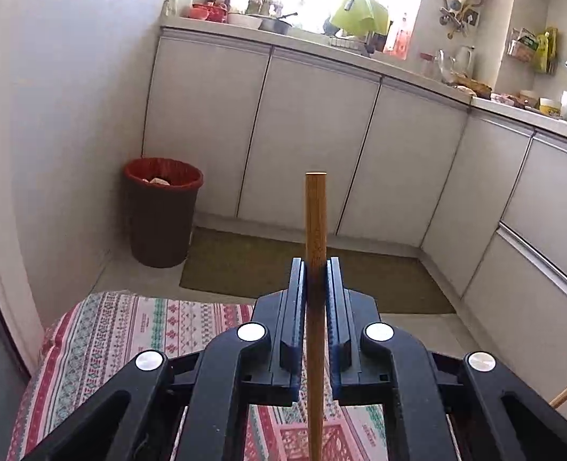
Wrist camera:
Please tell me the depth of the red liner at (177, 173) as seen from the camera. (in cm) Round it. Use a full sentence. The red liner at (177, 173) has a depth from the camera of 108 cm.
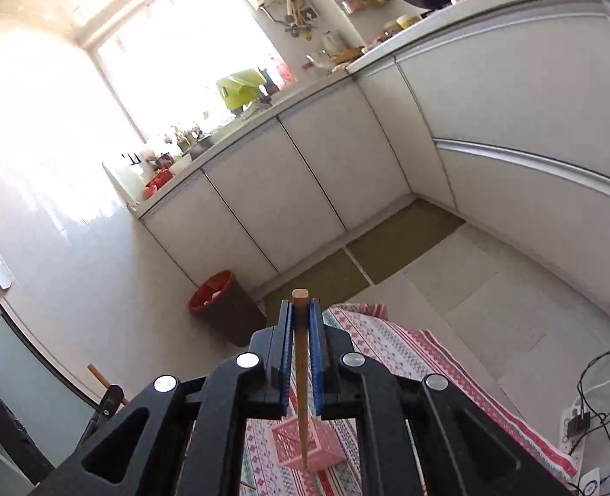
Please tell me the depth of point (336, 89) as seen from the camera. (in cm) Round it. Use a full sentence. Point (336, 89) has a depth from the camera of 103 cm.
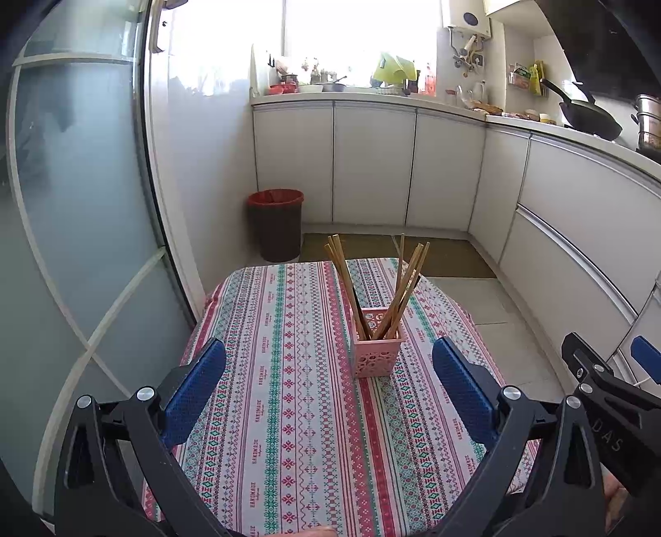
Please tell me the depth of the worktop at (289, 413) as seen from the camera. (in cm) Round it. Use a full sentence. The worktop at (289, 413) has a depth from the camera of 35 cm.
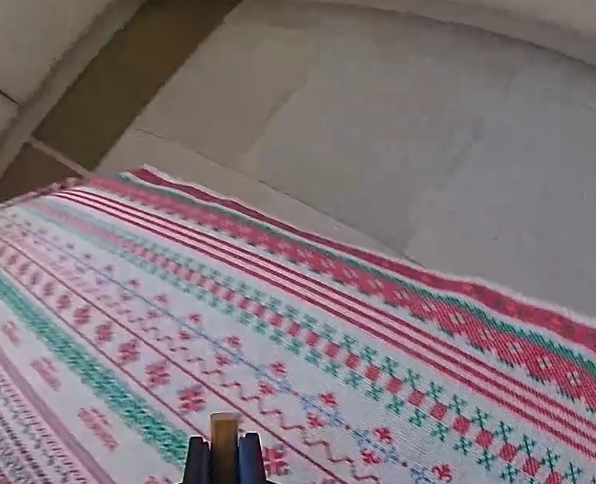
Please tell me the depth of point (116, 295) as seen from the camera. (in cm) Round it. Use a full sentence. Point (116, 295) has a depth from the camera of 29 cm.
